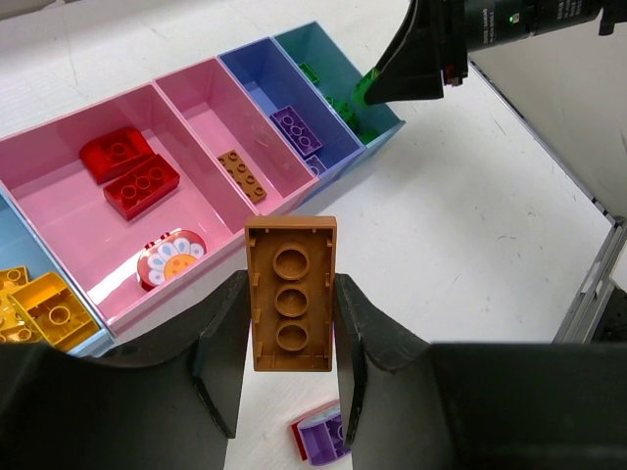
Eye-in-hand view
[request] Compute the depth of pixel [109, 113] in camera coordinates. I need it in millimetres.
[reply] about 345 mm
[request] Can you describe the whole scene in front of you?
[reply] A row of pink, blue and teal bins sits on a white surface, with toy bricks sorted inside them by colour. My dark gripper holds a brown brick in the foreground, and another dark gripper reaches in from the upper right with something green at its tip. A purple brick is partly visible near the bottom, behind my gripper.
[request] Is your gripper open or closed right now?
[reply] Closed on an object.
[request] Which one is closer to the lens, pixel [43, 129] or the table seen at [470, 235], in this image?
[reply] pixel [43, 129]
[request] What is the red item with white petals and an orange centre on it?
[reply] It is a red toy brick decorated with a flower.
